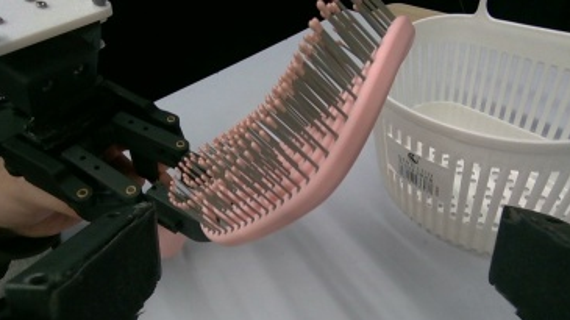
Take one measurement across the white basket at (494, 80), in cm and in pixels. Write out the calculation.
Real size ~ 14.2 cm
Edges: (470, 249), (536, 28)
Size in pixels = sqrt((536 - 470)**2 + (249 - 28)**2) = 231 px
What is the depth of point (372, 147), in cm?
31.7
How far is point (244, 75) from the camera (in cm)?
47.6
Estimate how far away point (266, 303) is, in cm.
23.6
